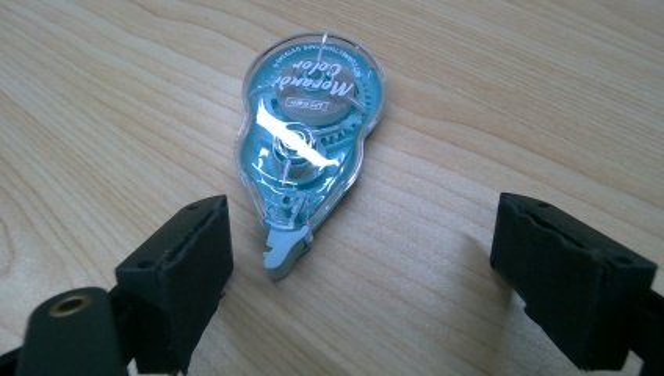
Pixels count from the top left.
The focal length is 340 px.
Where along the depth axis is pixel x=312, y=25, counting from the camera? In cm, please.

15.9 cm

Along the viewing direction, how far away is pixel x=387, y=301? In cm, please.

9.8 cm

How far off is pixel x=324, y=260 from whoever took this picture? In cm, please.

10.4 cm

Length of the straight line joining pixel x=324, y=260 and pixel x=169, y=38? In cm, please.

12.6 cm

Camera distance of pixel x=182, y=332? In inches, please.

2.5 in

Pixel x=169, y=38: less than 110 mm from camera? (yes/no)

no

